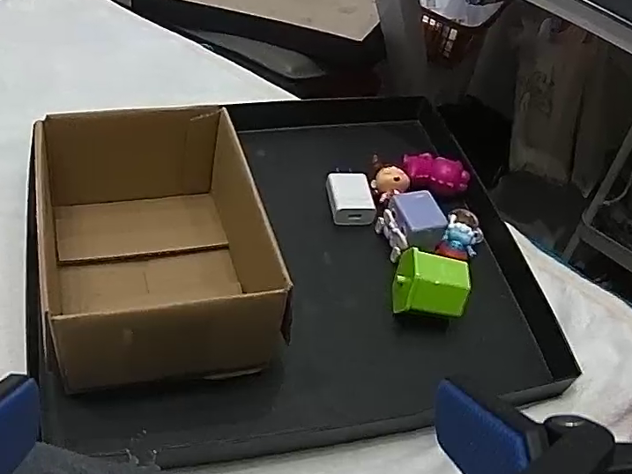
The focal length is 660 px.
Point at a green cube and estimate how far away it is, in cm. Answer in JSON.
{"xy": [430, 284], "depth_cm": 49.3}
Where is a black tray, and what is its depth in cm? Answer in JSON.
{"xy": [357, 371], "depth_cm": 48.1}
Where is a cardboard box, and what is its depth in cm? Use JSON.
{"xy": [160, 263], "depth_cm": 52.8}
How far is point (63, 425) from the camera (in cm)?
42.6
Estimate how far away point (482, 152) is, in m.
1.033
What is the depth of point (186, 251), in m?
0.538
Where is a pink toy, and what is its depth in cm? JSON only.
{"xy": [430, 173], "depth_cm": 60.6}
